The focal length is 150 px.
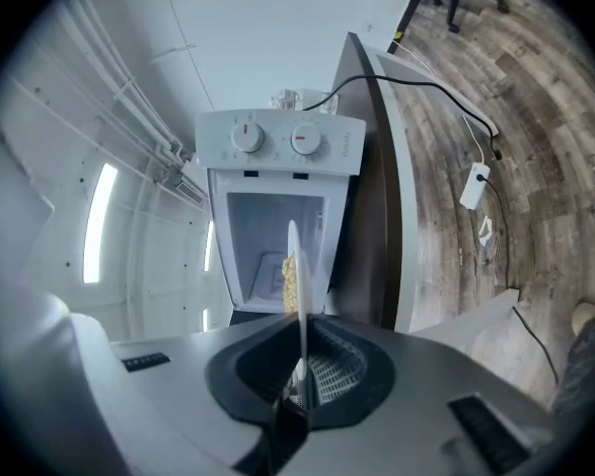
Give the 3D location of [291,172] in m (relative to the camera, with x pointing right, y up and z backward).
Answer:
(-0.010, 0.103, -0.228)

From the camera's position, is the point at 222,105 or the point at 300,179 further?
the point at 222,105

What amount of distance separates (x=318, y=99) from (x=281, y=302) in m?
0.575

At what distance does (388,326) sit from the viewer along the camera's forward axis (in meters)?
0.159

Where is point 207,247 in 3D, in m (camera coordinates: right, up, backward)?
(-2.279, -0.236, -3.576)

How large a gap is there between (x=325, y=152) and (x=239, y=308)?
0.397 m

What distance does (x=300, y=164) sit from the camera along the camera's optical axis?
0.197 meters

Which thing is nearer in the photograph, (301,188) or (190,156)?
(301,188)

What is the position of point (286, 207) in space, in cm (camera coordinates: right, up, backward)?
(-4.0, 10.7, -53.1)

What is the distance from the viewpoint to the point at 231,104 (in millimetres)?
1579

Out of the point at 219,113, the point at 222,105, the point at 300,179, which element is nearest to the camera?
the point at 219,113

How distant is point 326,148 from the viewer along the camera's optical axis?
0.186 m

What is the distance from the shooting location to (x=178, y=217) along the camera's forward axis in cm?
293.0

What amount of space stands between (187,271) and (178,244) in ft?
2.465

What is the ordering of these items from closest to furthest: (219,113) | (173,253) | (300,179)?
(219,113), (300,179), (173,253)

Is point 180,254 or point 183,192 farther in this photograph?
point 180,254

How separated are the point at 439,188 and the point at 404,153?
86.8 cm

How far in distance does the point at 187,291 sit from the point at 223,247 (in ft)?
13.749

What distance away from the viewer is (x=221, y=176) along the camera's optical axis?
0.746ft

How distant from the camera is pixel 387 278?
0.161 metres

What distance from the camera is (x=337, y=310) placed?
0.318m

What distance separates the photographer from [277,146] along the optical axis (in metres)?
0.183

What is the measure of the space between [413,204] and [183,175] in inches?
127.02
